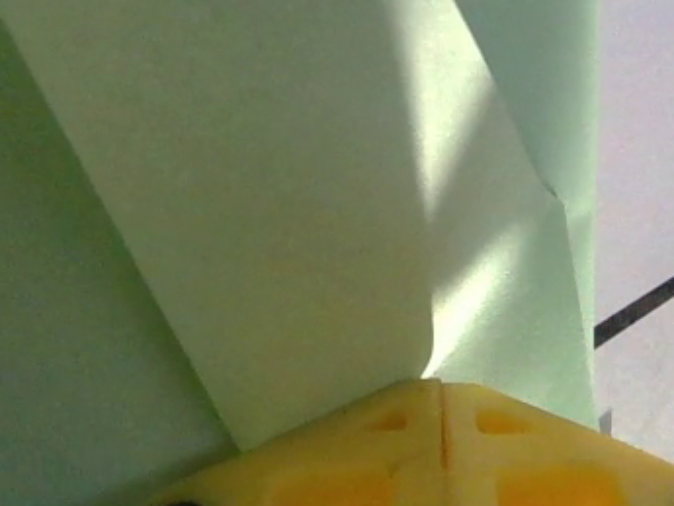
Operator: Relative to my gripper, is the paper seen at (249, 47) on the left or the right?
Robot: left
Operator: wrist camera: gripper needs up or down to point at the paper seen at (249, 47)?
Robot: up
